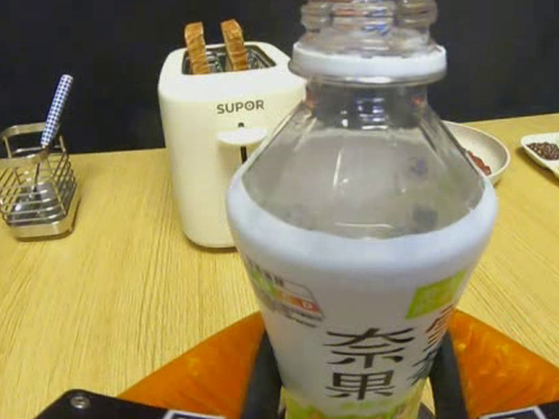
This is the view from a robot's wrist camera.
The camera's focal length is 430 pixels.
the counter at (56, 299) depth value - 29.2 centimetres
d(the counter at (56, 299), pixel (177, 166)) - 15.3 centimetres
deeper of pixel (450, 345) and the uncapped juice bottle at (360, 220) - pixel (450, 345)
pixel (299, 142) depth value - 8.4 centimetres
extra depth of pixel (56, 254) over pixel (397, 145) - 25.8 centimetres
